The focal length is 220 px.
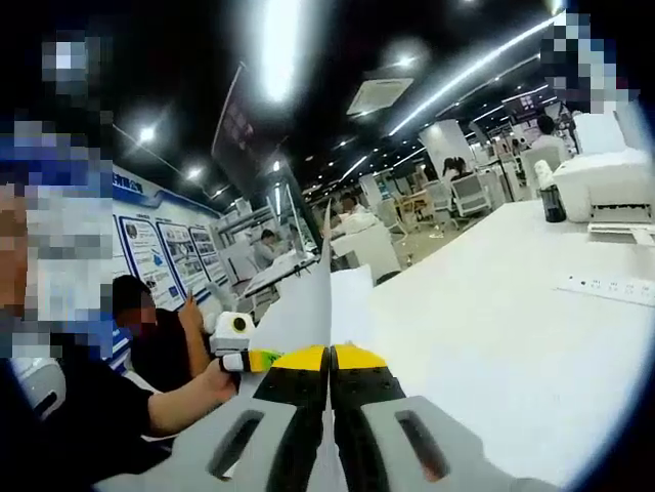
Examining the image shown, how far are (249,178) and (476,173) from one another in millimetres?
2646

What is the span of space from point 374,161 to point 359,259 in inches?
149.65

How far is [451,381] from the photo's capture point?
7.61 inches

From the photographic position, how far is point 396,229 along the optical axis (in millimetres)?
2813

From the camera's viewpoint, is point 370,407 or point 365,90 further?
point 365,90

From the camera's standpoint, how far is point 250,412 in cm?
4.8

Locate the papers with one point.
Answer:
(307,308)

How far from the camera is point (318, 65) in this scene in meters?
1.829

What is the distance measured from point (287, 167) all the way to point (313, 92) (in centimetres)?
240.7

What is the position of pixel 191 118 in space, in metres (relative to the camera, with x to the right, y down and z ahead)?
(-1.700, -1.630, 1.907)

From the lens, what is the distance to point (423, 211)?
417.6 cm

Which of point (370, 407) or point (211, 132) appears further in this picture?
point (211, 132)

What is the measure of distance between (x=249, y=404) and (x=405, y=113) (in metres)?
5.051

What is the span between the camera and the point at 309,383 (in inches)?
2.73

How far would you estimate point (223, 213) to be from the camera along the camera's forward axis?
5012 millimetres

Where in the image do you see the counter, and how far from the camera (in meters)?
[491,338], 0.216 meters

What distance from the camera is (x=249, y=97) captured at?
56.4 cm

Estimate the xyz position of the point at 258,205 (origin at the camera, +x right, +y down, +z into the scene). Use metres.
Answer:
(-1.594, -0.996, 4.657)

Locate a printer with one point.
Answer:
(604, 179)

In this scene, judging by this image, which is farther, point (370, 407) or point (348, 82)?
point (348, 82)
